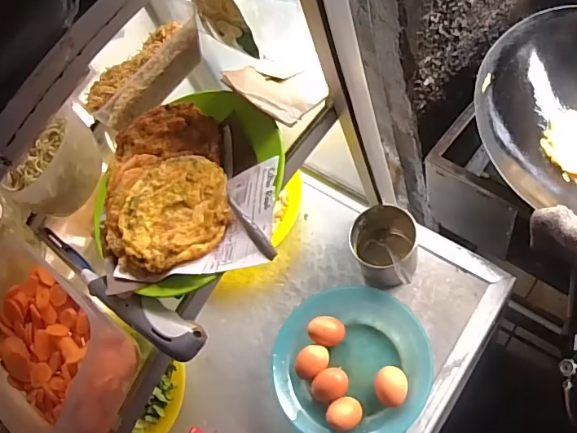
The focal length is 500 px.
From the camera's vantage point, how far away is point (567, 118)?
752 mm

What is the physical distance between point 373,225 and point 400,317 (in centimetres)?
13.3

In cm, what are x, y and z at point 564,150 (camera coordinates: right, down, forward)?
(44.8, -11.8, 73.4)

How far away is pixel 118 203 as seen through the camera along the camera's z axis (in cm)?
48.7

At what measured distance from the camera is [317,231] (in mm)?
777

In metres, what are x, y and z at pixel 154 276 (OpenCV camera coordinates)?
(-0.128, 0.051, 0.452)

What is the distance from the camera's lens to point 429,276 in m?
0.69

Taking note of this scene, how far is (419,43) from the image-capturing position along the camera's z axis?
0.66 m

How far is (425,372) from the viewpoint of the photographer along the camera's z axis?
61.3 centimetres

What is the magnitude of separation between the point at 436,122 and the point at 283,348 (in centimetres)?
44.5

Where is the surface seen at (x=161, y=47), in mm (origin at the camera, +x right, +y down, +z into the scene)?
(-161, -190, 550)

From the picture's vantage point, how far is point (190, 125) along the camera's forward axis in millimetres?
529

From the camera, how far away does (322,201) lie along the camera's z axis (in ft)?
2.59

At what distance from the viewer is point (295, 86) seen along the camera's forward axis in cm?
51.0
